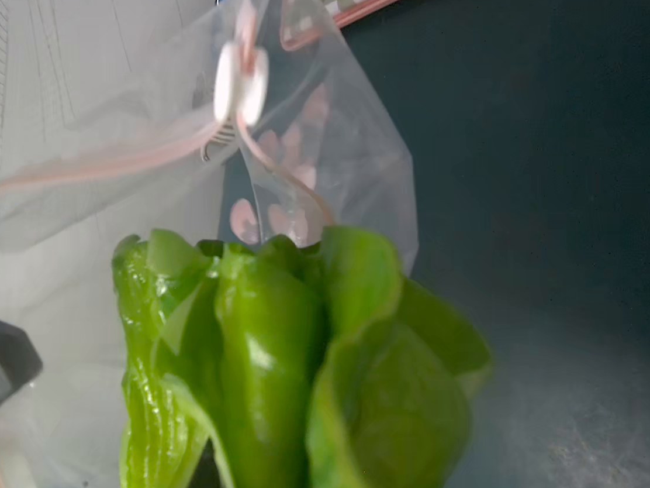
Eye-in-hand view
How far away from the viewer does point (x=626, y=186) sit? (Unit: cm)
20.0

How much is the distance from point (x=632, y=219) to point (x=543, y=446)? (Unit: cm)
11.2

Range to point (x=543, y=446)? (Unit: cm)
22.7

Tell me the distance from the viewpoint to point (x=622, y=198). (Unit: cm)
20.2

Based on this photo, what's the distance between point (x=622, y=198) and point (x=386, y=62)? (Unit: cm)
19.4

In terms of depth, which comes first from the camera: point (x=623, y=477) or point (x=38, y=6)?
point (x=623, y=477)

